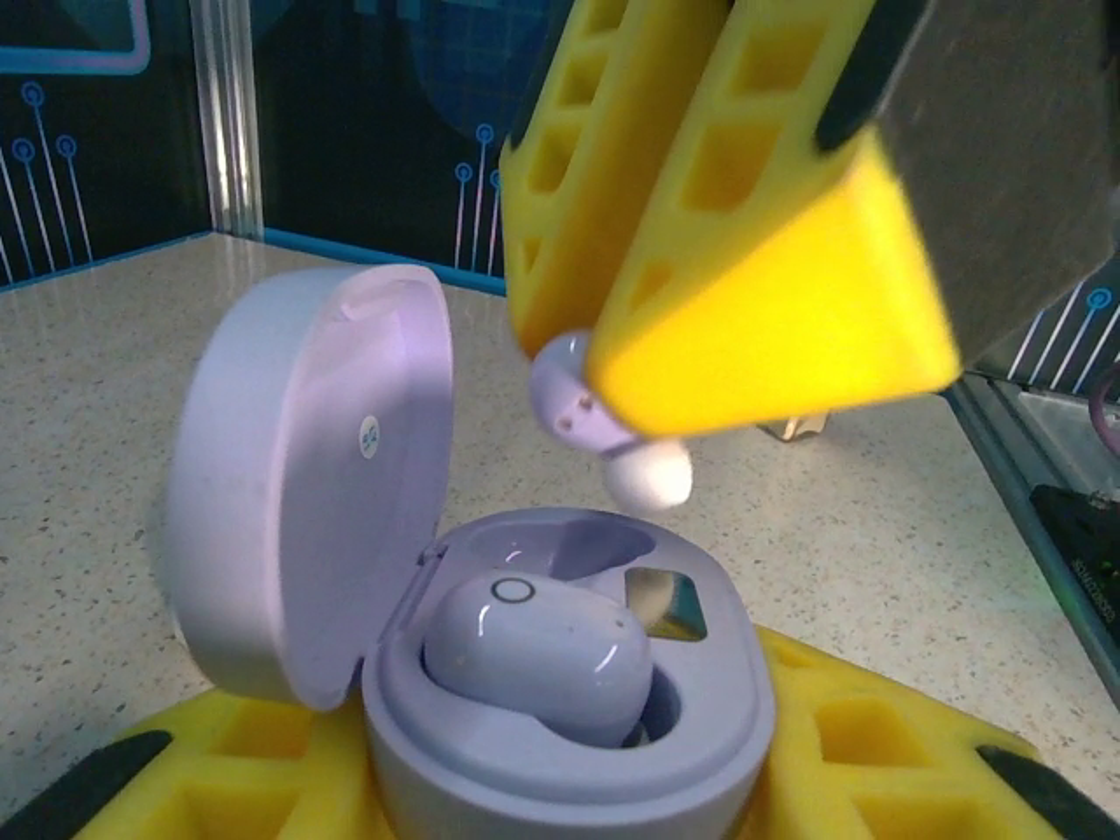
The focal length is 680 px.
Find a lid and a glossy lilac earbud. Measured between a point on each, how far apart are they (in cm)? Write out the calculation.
Lid: at (308, 485), depth ≈ 5.9 cm
Glossy lilac earbud: at (534, 646), depth ≈ 5.8 cm
Offset across the image ≈ 2.4 cm
Depth offset = 5.9 - 5.8 = 0.1 cm
Straight-line distance = sqrt(offset across the image^2 + depth offset^2) = sqrt(2.4^2 + 0.1^2) = 2.4 cm
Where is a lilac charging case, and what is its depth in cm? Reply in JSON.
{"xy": [308, 569], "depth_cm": 5.7}
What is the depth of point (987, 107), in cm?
6.3
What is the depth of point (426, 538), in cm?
9.1
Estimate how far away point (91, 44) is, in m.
0.555
